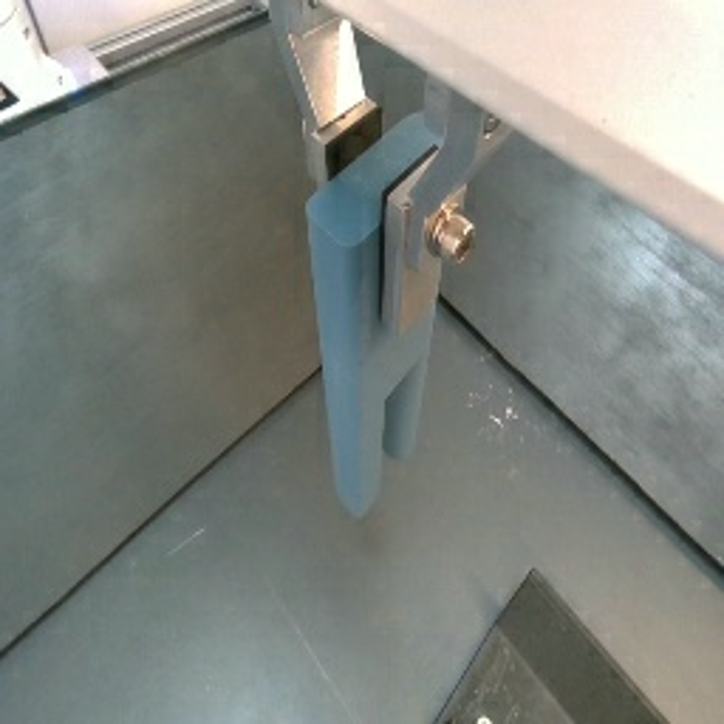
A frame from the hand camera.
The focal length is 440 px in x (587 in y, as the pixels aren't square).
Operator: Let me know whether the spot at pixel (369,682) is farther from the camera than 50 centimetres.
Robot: no
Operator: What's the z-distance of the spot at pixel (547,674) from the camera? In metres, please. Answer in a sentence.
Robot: The z-distance from the camera to the spot at pixel (547,674) is 0.28 metres.
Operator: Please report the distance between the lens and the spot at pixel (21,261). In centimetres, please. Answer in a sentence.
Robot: The distance from the camera to the spot at pixel (21,261) is 27 centimetres.
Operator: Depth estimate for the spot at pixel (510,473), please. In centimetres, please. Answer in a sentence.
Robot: Measured from the camera, the spot at pixel (510,473) is 36 centimetres away.
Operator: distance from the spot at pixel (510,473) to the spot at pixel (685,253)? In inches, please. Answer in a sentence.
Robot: The straight-line distance between the spot at pixel (510,473) and the spot at pixel (685,253) is 7 inches.
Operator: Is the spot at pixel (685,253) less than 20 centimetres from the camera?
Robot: no
